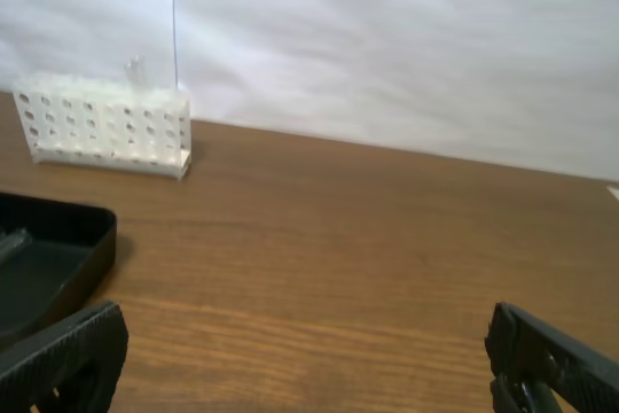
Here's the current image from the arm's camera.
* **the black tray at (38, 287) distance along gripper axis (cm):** 13.0
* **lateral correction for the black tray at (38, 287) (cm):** 22.3 to the left
